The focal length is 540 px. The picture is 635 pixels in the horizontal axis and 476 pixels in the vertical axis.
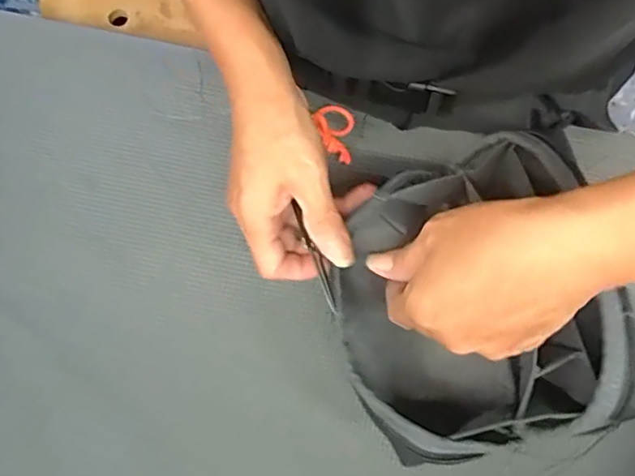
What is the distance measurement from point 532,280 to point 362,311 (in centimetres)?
11.9

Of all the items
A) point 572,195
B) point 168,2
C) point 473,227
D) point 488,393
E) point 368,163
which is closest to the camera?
point 572,195

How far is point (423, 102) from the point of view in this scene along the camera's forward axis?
339 millimetres

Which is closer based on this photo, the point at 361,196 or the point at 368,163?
the point at 361,196

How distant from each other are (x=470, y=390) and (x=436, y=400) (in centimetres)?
2.1

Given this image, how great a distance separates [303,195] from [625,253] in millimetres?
152

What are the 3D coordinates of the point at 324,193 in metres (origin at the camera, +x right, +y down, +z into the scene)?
(0.004, -0.024, 0.290)

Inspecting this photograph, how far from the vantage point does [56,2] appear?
686mm

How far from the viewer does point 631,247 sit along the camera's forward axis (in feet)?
0.683

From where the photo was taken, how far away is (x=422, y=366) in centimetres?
33.0

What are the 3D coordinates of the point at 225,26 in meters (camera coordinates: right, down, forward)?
(-0.048, -0.112, 0.287)

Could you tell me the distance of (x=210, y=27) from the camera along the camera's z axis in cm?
29.0

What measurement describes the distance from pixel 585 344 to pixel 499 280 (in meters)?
0.090

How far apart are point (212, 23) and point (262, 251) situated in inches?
4.95

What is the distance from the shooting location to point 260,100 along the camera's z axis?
286 mm

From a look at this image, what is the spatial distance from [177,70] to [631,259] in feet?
1.104

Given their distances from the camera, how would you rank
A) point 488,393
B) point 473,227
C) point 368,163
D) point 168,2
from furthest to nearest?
point 168,2 > point 368,163 > point 488,393 > point 473,227

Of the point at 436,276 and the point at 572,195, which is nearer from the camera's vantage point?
the point at 572,195

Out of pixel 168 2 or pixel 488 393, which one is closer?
pixel 488 393

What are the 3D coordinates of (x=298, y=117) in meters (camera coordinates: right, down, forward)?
(-0.010, -0.064, 0.286)

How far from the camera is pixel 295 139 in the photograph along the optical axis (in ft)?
0.932

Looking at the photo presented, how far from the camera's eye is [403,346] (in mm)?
331

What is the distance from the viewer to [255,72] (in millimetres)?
287
